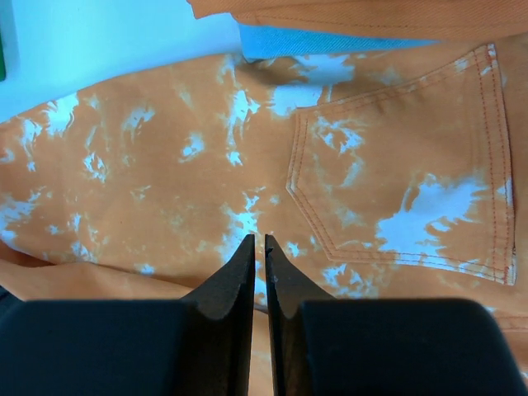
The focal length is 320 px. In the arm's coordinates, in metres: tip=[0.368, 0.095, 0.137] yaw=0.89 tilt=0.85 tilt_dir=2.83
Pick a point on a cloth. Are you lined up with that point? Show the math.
Cloth: pixel (262, 41)
Where the gripper would land if it went straight down: (315, 212)
Offset right in the image ≈ -0.026 m
Offset up in the image ≈ 0.120 m
Image right, in the arm's axes = (cos(yaw), sin(yaw)) = (cos(0.89), sin(0.89)) = (0.629, 0.777)
Image up, in the arm's axes = (-sin(yaw), cos(yaw)) = (-0.777, 0.629)
Move = offset right * image right + offset up * image up = -0.026 * (0.629, 0.777) + 0.120 * (-0.777, 0.629) = (-0.110, 0.055) m
New position = tip + move = (0.368, 0.095) + (-0.110, 0.055) = (0.258, 0.150) m
Distance to move = sqrt((-0.110)^2 + 0.055^2) = 0.123 m
Lined up (within 0.02 m)? 0.123 >= 0.02, so no
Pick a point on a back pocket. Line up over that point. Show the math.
Back pocket: pixel (400, 172)
Where the gripper would land if it went straight down: (315, 212)
Offset right in the image ≈ 0.062 m
Offset up in the image ≈ 0.032 m
Image right, in the arm's axes = (cos(yaw), sin(yaw)) = (cos(0.89), sin(0.89)) = (0.629, 0.777)
Image up, in the arm's axes = (-sin(yaw), cos(yaw)) = (-0.777, 0.629)
Move = offset right * image right + offset up * image up = 0.062 * (0.629, 0.777) + 0.032 * (-0.777, 0.629) = (0.014, 0.068) m
New position = tip + move = (0.368, 0.095) + (0.014, 0.068) = (0.382, 0.163) m
Distance to move = sqrt(0.014^2 + 0.068^2) = 0.069 m
Lined up already (within 0.02 m)? 0.069 >= 0.02, so no
